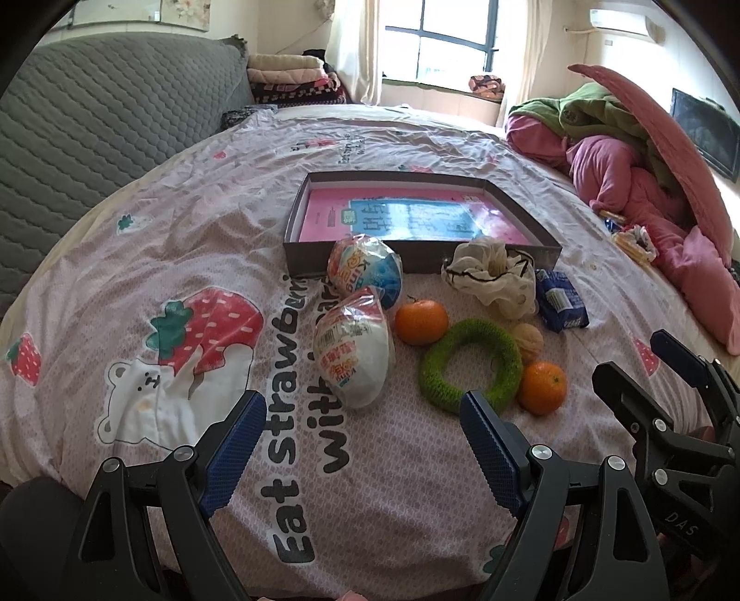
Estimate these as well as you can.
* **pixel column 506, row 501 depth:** 6.2cm.
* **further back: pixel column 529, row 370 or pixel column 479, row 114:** Pixel column 479, row 114.
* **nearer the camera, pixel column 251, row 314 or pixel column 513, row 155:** Pixel column 251, row 314.
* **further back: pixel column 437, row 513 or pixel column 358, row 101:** Pixel column 358, row 101.
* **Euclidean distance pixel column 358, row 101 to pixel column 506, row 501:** 278.7cm.
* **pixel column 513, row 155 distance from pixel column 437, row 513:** 86.6cm.
